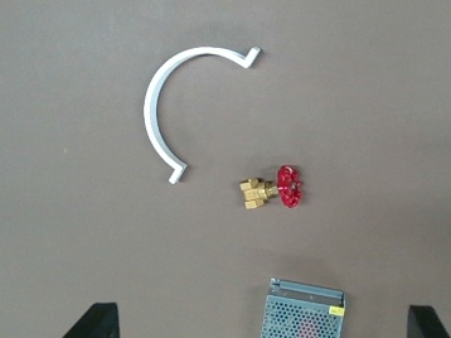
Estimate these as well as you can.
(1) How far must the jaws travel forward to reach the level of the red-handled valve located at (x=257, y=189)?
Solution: Approximately 44.4 cm.
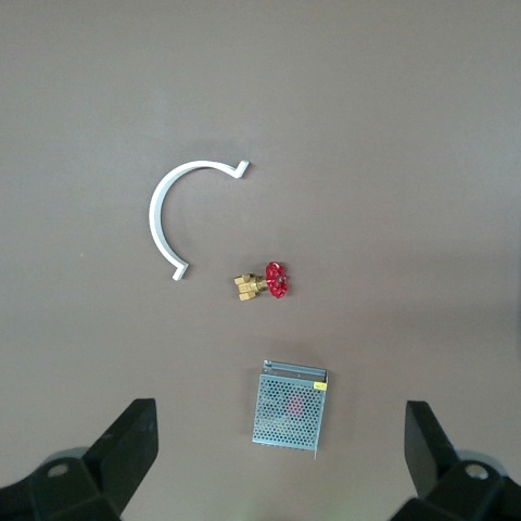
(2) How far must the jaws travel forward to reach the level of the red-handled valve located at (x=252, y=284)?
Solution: Approximately 44.4 cm.
